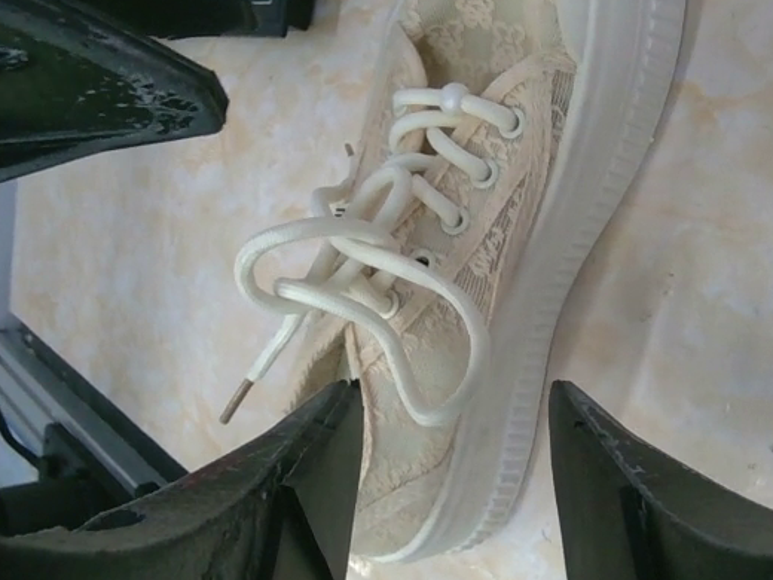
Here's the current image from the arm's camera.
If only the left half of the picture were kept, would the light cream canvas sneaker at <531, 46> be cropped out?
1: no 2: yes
2
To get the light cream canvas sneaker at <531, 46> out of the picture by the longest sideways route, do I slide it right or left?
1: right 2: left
2
